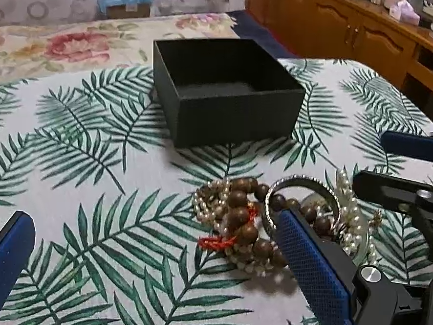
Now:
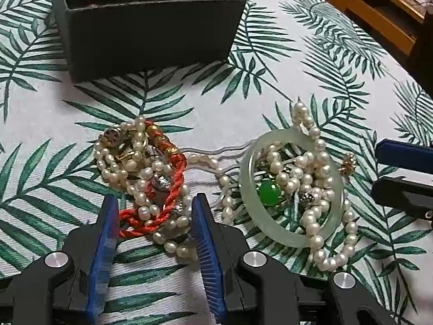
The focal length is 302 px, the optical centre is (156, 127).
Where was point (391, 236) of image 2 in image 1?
[408, 274]
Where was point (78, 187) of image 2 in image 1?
[180, 223]
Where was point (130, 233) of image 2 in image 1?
[215, 255]
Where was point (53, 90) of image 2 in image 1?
[160, 153]
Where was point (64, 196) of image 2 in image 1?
[169, 228]
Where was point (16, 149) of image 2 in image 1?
[134, 193]
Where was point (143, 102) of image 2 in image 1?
[227, 167]
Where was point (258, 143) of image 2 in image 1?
[307, 199]
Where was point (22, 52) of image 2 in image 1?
[133, 120]
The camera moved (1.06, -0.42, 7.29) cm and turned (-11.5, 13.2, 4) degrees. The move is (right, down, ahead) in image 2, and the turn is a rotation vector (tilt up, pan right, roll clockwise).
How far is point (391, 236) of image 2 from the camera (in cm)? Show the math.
Same point in image 1: (408, 274)
Lens distortion: too large to triangulate
Depth by eye ≈ 14.5 cm
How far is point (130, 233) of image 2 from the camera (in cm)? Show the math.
Same point in image 1: (215, 255)
Lens distortion: too large to triangulate
Depth by eye ≈ 13.5 cm
